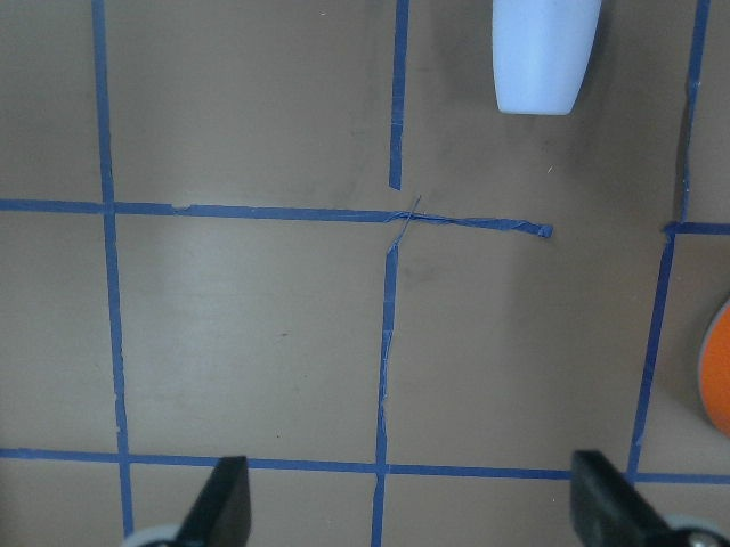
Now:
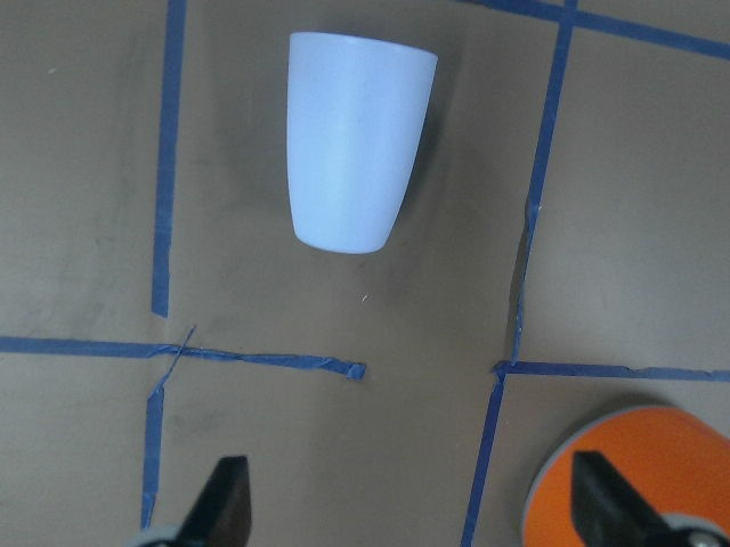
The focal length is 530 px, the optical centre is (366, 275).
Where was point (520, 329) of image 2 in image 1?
[687, 192]
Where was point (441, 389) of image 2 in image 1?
[618, 247]
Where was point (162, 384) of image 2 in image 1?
[397, 242]
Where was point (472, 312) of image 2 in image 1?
[642, 179]
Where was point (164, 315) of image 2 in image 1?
[398, 188]
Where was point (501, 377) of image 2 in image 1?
[671, 236]
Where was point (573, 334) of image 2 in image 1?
out of view
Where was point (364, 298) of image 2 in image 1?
[549, 169]
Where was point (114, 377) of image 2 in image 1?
[363, 238]
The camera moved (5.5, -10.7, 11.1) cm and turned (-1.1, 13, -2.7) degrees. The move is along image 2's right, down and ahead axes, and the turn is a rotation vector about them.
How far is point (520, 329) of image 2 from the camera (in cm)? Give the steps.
Match in image 1: (687, 192)
Lens distortion: small
Corrected for the turn = (687, 192) rotated by (1.1, -13, 2.7) degrees = (544, 201)
Disparity in y = 201 - 329 = -128 px
Pixels from centre = 201 - 275 = -74 px
Depth = (focal length * move down - pixels from centre * move ahead) / disparity = (530 * (-10.7) - (-74) * 11.1) / (-128) = (-5671 - (-821.4)) / (-128) = -4849.6 / (-128) = 37.9 cm
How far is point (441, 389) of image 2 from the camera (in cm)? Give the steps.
Match in image 1: (618, 247)
Lens distortion: small
Corrected for the turn = (618, 247) rotated by (1.1, -13, 2.7) degrees = (484, 248)
Disparity in y = 248 - 389 = -141 px
Pixels from centre = 248 - 275 = -27 px
Depth = (focal length * move down - pixels from centre * move ahead) / disparity = (530 * (-10.7) - (-27) * 11.1) / (-141) = (-5671 - (-299.7)) / (-141) = -5371.3 / (-141) = 38.1 cm
